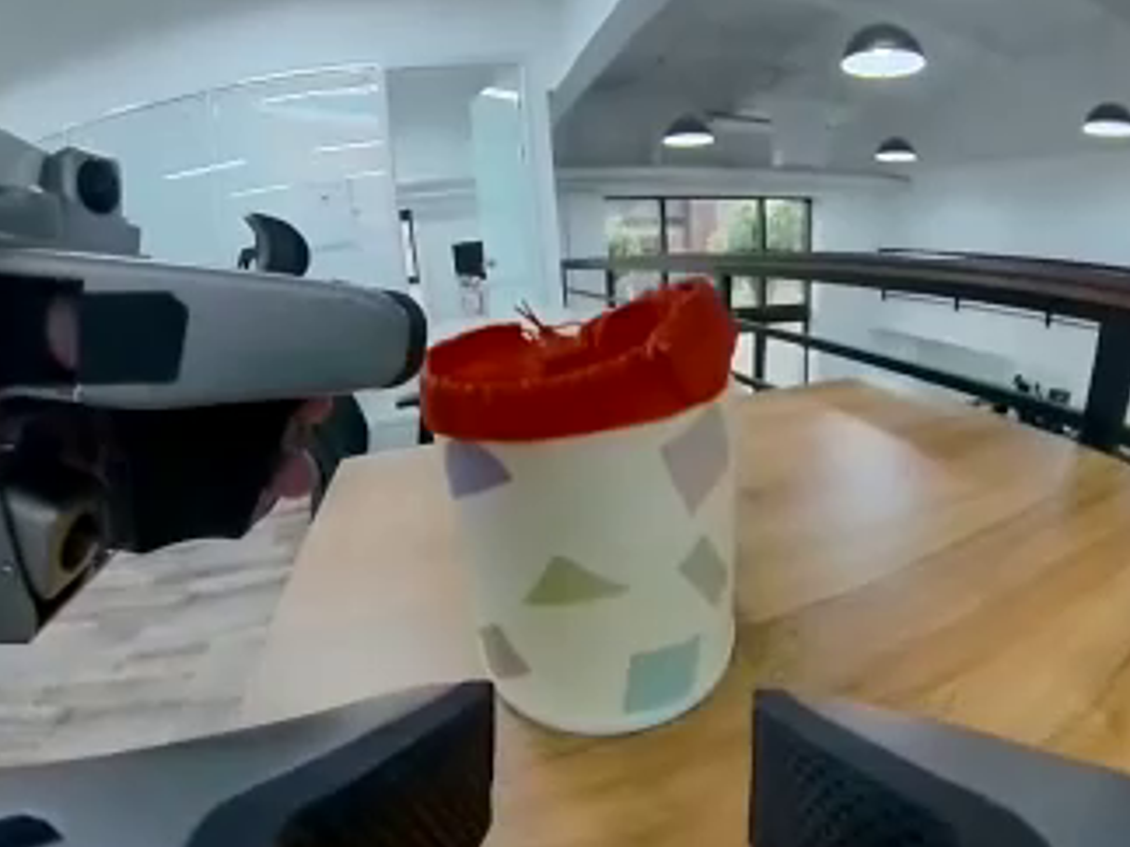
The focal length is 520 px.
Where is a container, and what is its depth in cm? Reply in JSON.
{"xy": [578, 505], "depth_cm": 23.7}
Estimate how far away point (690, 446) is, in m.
0.248
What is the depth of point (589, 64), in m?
2.626
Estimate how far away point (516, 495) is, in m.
0.239
